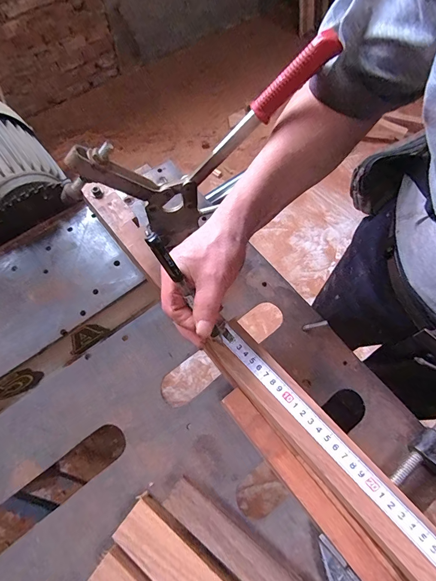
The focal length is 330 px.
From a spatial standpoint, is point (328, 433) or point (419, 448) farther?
point (419, 448)

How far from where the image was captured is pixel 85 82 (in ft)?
5.466

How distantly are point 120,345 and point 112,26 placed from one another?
1773 mm

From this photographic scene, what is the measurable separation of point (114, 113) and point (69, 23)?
436 millimetres

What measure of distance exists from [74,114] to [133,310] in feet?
5.127

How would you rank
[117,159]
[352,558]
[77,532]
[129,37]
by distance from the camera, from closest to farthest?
[352,558], [77,532], [117,159], [129,37]

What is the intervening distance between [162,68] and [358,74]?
1.872 metres

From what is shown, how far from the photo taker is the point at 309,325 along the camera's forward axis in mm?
440

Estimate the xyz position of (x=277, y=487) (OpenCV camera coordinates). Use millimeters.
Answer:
(65, 218, 366)

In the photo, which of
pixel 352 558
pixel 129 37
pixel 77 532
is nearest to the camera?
pixel 352 558

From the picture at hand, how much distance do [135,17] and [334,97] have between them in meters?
1.741

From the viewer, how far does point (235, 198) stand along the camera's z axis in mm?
330

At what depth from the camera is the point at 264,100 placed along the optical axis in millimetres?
332

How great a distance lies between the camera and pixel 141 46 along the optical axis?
5.573ft

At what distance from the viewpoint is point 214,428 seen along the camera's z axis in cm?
39.2

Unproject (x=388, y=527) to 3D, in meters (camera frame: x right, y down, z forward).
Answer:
(0.143, 0.198, 0.276)

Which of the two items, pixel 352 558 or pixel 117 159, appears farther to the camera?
pixel 117 159

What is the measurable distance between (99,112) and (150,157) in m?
0.535

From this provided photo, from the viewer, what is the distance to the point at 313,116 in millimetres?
336

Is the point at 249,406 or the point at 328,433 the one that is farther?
the point at 249,406

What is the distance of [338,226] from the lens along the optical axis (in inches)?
57.26

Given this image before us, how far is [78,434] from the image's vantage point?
384 millimetres

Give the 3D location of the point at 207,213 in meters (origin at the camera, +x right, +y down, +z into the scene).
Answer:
(-0.016, -0.113, 0.481)
